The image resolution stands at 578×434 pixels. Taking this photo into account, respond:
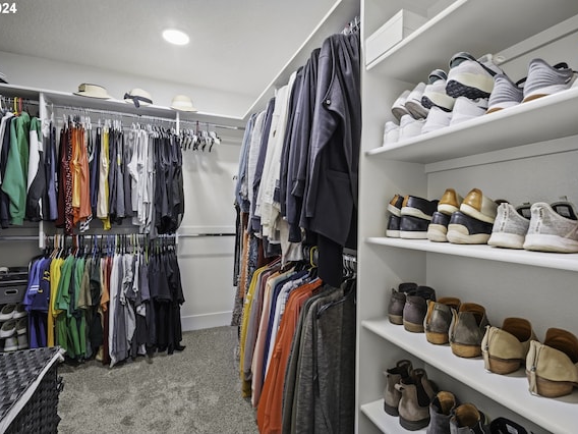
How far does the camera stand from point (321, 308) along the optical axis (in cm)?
118

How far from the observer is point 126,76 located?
2.75m

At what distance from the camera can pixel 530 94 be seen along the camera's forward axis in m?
0.67

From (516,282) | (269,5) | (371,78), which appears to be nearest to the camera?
(516,282)

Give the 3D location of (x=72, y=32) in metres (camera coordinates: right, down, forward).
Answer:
(-1.50, -1.28, 2.10)

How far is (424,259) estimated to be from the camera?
1.27 m

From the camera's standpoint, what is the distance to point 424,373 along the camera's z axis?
1.13 metres

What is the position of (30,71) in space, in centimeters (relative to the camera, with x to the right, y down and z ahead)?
(-210, -118, 247)

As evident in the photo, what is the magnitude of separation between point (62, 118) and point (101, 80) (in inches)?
18.2

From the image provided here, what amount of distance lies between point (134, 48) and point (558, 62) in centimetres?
258

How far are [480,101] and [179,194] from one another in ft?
7.33

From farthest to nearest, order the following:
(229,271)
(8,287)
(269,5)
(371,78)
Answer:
(229,271) > (8,287) > (269,5) > (371,78)

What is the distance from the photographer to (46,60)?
2508 millimetres

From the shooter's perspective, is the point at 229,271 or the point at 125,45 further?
the point at 229,271

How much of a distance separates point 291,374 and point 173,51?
7.92ft

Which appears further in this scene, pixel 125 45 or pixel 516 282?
pixel 125 45

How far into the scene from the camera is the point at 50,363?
0.88 meters

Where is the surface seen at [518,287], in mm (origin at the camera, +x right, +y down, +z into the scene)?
(748, 230, 948)

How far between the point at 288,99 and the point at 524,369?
1283mm

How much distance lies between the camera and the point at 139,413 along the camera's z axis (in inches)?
68.4

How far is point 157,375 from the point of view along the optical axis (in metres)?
2.15

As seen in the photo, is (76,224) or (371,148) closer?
(371,148)

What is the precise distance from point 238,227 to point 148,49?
1.54 m
